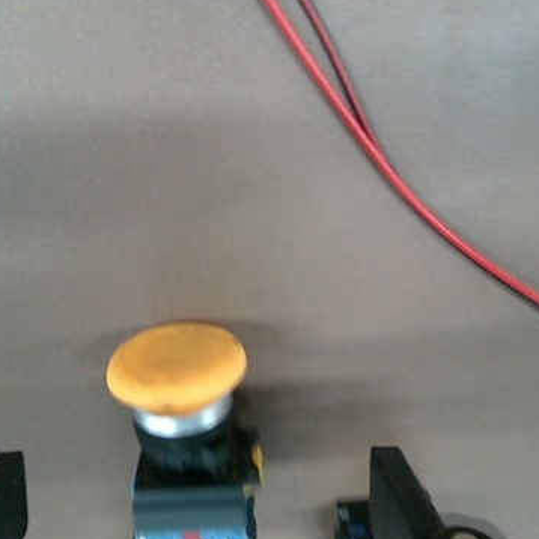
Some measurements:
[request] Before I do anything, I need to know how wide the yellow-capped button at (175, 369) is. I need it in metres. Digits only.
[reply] 0.039
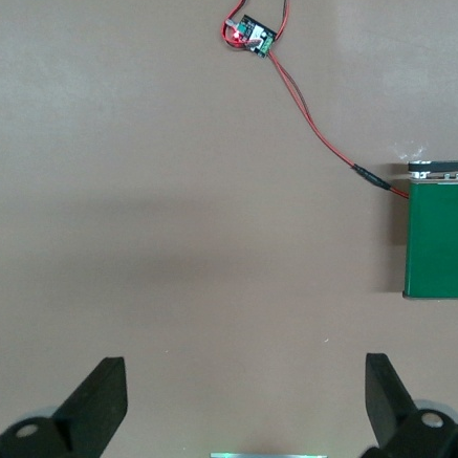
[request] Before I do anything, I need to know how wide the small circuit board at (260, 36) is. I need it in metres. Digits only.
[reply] 0.034
